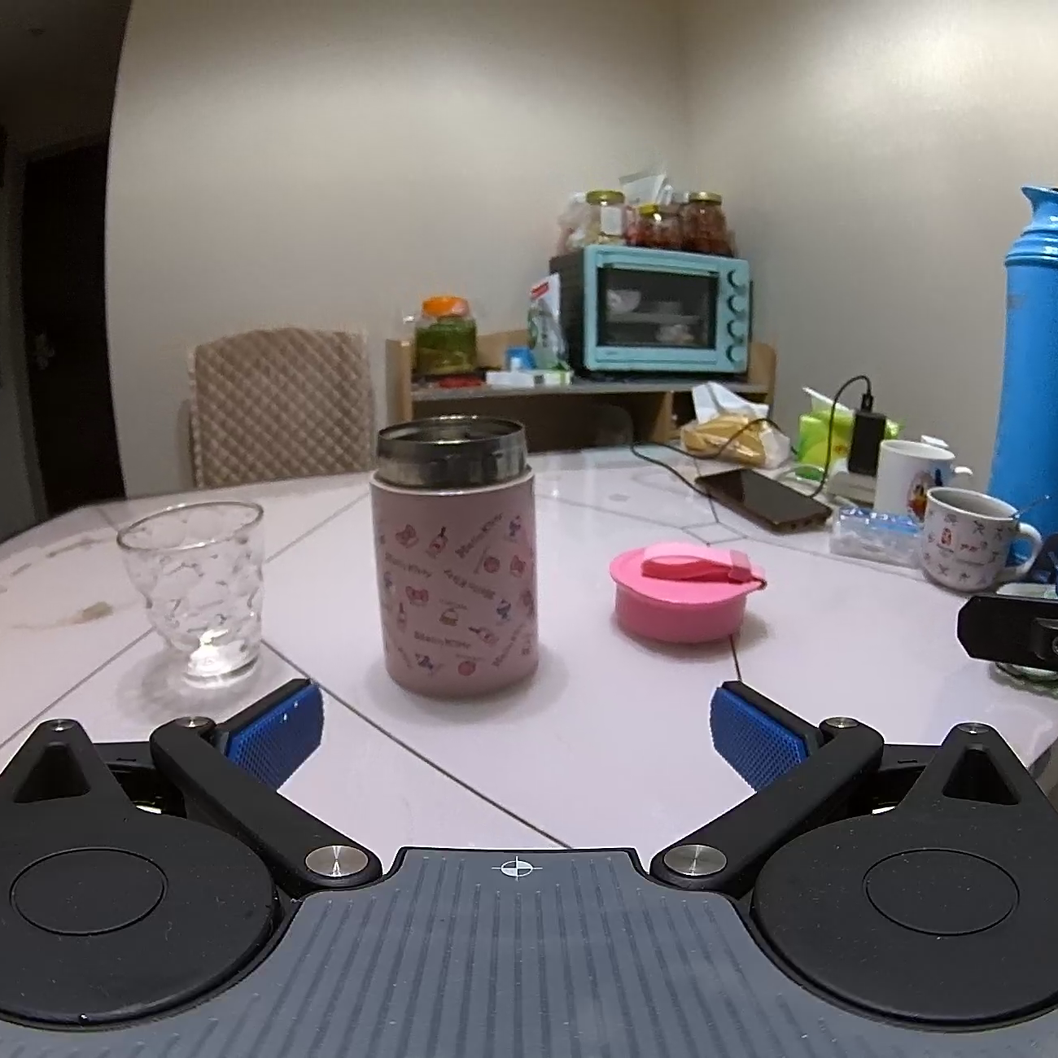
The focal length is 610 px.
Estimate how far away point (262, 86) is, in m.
1.130
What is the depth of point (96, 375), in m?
2.371
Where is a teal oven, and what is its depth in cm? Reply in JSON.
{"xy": [665, 313], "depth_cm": 135.5}
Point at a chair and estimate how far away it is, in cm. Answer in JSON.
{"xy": [281, 415], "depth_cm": 128.0}
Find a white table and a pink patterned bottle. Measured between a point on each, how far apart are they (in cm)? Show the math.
White table: pixel (579, 717), depth ≈ 28.9 cm
Pink patterned bottle: pixel (458, 570), depth ≈ 28.0 cm
Gap in the image plane ≈ 9.3 cm
Depth gap = 28.9 - 28.0 = 0.9 cm
Distance = √(gap in the image plane² + depth gap²) = √(9.3² + 0.9²) = 9.3 cm
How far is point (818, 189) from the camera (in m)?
1.067
